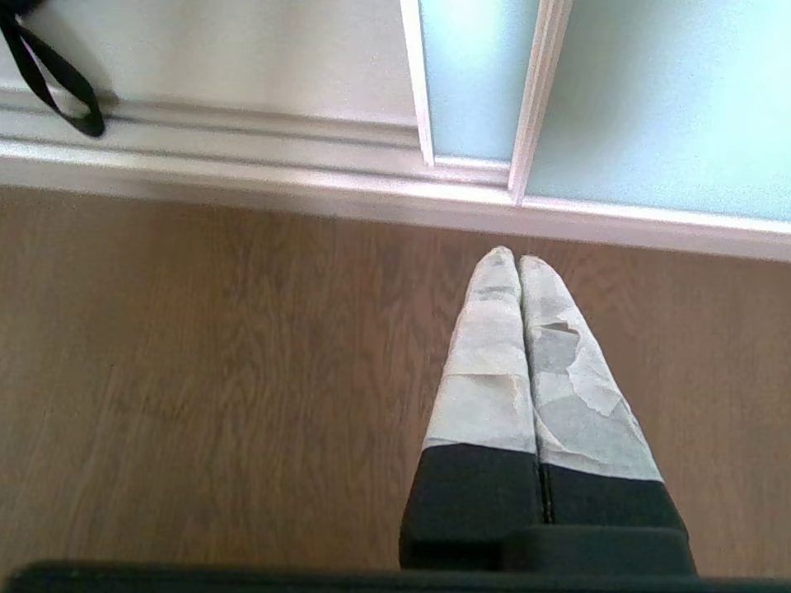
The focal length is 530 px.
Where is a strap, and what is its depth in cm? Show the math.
Pixel: (25, 44)
Opposite edges: (4, 36), (104, 124)
Span in pixels = √((104 − 4)² + (124 − 36)²) = 133 px
Real span ≈ 16.4 cm
Depth = focal length × real span ÷ span in pixels = 530 × 16.4 ÷ 133 = 65.4 cm
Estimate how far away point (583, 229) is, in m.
0.721
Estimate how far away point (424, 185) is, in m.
0.671
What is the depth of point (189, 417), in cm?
64.7
